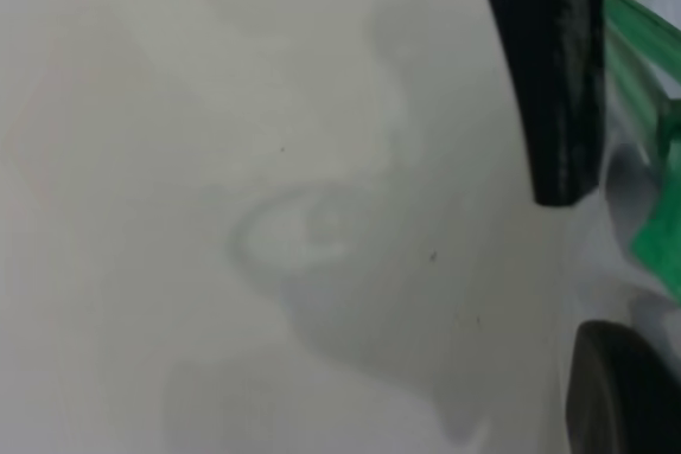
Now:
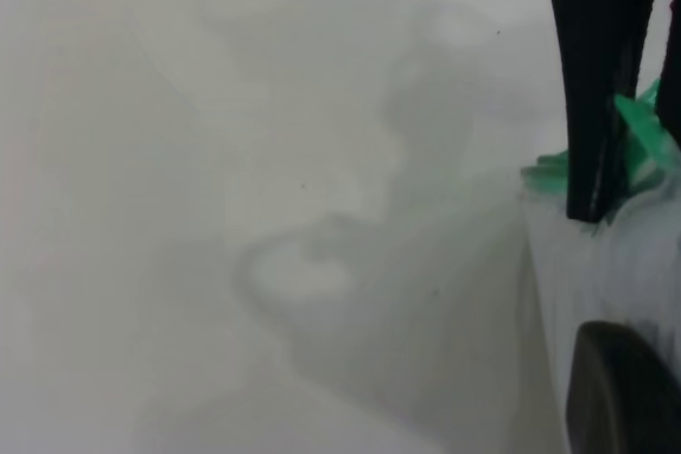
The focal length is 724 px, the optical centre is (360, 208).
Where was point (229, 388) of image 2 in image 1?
[211, 388]
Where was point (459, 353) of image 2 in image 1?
[458, 326]
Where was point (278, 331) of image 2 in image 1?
[259, 320]
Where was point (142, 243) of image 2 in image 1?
[107, 236]
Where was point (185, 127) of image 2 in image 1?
[143, 101]
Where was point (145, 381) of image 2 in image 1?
[120, 389]
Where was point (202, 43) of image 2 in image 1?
[155, 4]
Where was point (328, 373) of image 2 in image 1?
[316, 362]
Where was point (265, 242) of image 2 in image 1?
[238, 222]
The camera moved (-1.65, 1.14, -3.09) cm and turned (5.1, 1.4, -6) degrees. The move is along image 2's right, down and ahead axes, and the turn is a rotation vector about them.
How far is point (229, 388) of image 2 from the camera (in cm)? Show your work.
Match in image 1: (211, 388)
Lens distortion: small
Without the rotation = (211, 388) rotated by (-5.1, -1.4, 6) degrees = (166, 441)
Shift in x = 166 - 229 = -63 px
Pixels from centre = 166 - 360 = -194 px
Depth = (focal length * move right - pixels from centre * move ahead) / shift = (724 * (-1.65) - (-194) * (-3.09)) / (-63) = (-1194.6 - 599.46) / (-63) = -1794.06 / (-63) = 28.5 cm
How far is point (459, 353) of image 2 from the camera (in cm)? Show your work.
Match in image 1: (458, 326)
Lens distortion: small
Without the rotation = (458, 326) rotated by (-5.1, -1.4, 6) degrees = (425, 402)
Shift in y = 402 - 353 = 49 px
Pixels from centre = 402 - 208 = 194 px
Depth = (focal length * move down - pixels from centre * move ahead) / shift = (724 * 1.14 - 194 * (-3.09)) / 49 = (825.36 - (-599.46)) / 49 = 1424.82 / 49 = 29.1 cm
